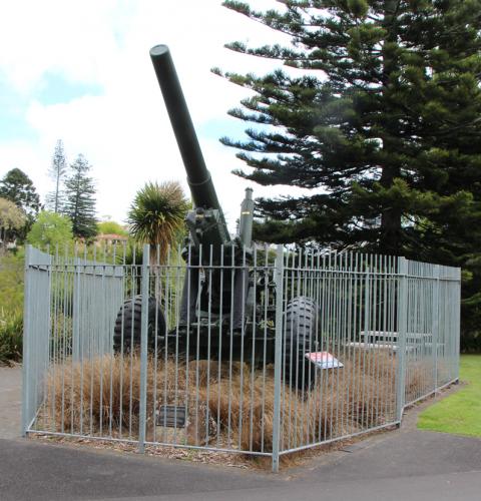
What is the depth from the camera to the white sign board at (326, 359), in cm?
621.1
